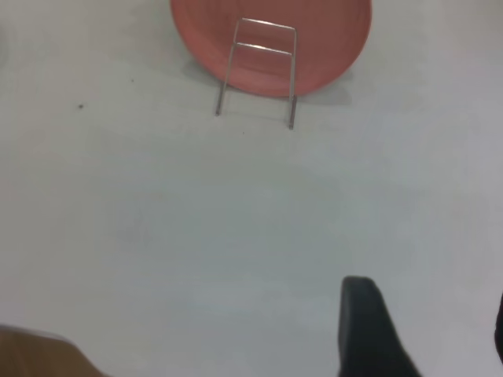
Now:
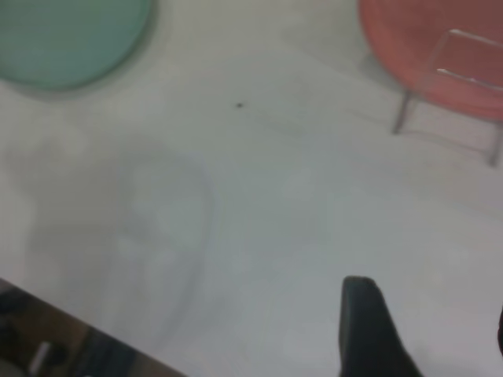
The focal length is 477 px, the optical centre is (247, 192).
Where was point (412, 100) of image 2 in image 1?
[227, 91]
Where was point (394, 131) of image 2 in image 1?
[216, 114]
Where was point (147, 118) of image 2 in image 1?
out of view
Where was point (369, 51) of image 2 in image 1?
[188, 59]
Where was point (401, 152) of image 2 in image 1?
[224, 127]
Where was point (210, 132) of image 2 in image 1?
[57, 128]
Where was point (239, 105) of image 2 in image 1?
[79, 106]
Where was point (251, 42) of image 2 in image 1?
[87, 57]
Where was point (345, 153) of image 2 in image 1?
[181, 133]
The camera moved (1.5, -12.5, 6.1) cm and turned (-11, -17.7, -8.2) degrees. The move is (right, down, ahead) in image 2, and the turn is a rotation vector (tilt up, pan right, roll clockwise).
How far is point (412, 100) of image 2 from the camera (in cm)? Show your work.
In image 1: (227, 91)
Lens distortion: small
Without the rotation = (227, 91) rotated by (11, 17.7, 8.2) degrees = (405, -8)
Disparity in y = -8 − 100 = -108 px
Pixels from centre = -8 − 192 = -200 px
Depth = (focal length × move down − pixels from centre × move ahead) / disparity = (477 × (-12.5) − (-200) × 6.1) / (-108) = (-5962.5 − (-1220)) / (-108) = -4742.5 / (-108) = 43.9 cm
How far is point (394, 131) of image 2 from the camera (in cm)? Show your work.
In image 1: (216, 114)
Lens distortion: small
Without the rotation = (216, 114) rotated by (11, 17.7, 8.2) degrees = (388, 18)
Disparity in y = 18 − 131 = -113 px
Pixels from centre = 18 − 192 = -174 px
Depth = (focal length × move down − pixels from centre × move ahead) / disparity = (477 × (-12.5) − (-174) × 6.1) / (-113) = (-5962.5 − (-1061.4)) / (-113) = -4901.1 / (-113) = 43.4 cm
